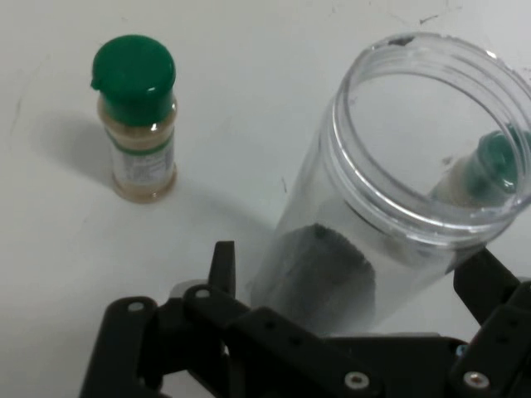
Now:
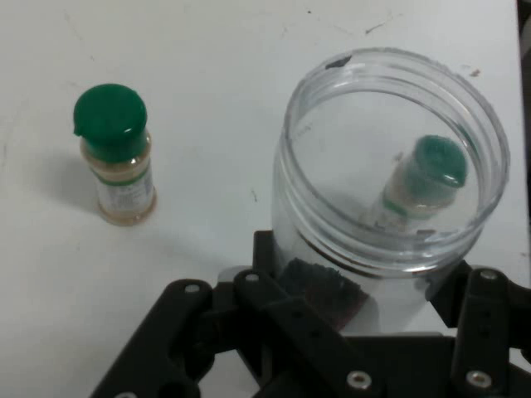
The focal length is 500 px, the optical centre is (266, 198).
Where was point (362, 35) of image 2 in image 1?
[416, 24]
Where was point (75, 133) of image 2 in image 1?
[93, 86]
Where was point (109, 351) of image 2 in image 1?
hidden
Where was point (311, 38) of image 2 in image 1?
[362, 21]
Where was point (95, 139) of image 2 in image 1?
[114, 97]
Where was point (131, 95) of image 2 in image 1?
[159, 50]
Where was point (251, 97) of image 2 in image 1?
[291, 78]
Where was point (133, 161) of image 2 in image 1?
[154, 127]
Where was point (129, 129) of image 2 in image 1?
[153, 88]
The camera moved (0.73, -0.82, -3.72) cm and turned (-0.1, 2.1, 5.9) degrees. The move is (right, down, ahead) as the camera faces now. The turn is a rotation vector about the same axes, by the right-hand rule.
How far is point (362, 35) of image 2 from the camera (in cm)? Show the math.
Same point in image 1: (416, 24)
Lens distortion: small
Corrected for the turn = (416, 24) rotated by (0.1, -2.1, -5.9) degrees = (378, 11)
Shift in y = 11 - 35 = -24 px
Pixels from centre = 11 - 198 = -187 px
Depth = (focal length · move down - pixels from centre · move ahead) / shift = (500 · (-0.82) - (-187) · (-3.72)) / (-24) = (-410 - 695.64) / (-24) = -1105.64 / (-24) = 46.1 cm
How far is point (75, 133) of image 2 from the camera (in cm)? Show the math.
Same point in image 1: (93, 86)
Lens distortion: small
Corrected for the turn = (93, 86) rotated by (0.1, -2.1, -5.9) degrees = (61, 103)
Shift in y = 103 - 133 = -30 px
Pixels from centre = 103 - 198 = -95 px
Depth = (focal length · move down - pixels from centre · move ahead) / shift = (500 · (-0.82) - (-95) · (-3.72)) / (-30) = (-410 - 353.4) / (-30) = -763.4 / (-30) = 25.4 cm
